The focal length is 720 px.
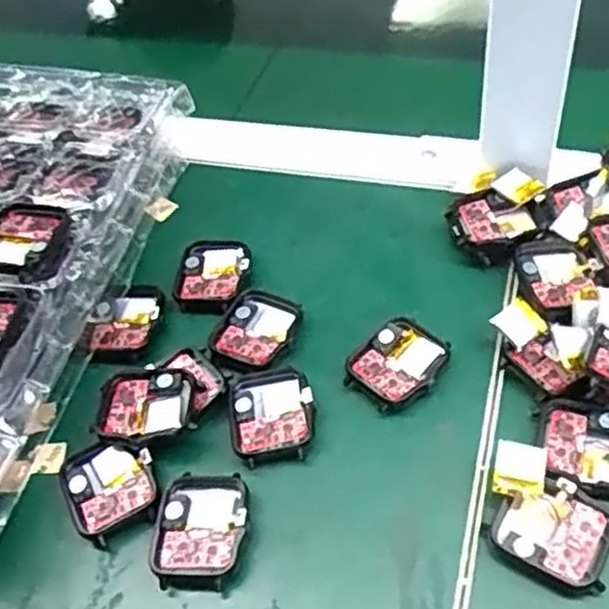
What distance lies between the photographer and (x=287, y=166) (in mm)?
456

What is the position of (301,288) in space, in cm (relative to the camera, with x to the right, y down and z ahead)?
(-0.2, -0.8, 38.7)

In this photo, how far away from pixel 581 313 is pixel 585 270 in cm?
3.1

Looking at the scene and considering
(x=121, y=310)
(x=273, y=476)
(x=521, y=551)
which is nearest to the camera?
(x=521, y=551)

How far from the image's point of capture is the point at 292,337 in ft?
1.186

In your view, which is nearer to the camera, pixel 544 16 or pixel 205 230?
pixel 544 16

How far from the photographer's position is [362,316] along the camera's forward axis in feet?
1.208

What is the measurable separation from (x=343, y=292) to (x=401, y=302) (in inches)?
1.29

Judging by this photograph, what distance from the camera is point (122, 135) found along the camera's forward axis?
0.410m

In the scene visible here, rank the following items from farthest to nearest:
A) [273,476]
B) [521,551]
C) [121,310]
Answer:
1. [121,310]
2. [273,476]
3. [521,551]

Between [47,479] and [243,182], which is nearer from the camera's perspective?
[47,479]

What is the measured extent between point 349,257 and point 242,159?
0.114 metres

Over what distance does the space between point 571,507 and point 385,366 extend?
10.2 cm

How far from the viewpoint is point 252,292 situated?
0.376m

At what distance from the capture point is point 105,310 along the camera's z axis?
37.8 centimetres

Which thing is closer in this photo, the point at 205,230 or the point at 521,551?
the point at 521,551

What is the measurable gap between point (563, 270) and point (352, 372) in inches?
4.62

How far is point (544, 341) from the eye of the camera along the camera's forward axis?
33.9 cm

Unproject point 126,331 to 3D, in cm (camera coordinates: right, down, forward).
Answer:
(-9.0, 1.4, 37.3)

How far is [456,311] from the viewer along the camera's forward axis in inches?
14.24

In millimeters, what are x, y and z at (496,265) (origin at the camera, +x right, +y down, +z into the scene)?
(101, -20, 376)

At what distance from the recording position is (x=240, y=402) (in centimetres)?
33.7

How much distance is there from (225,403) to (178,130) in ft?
0.629
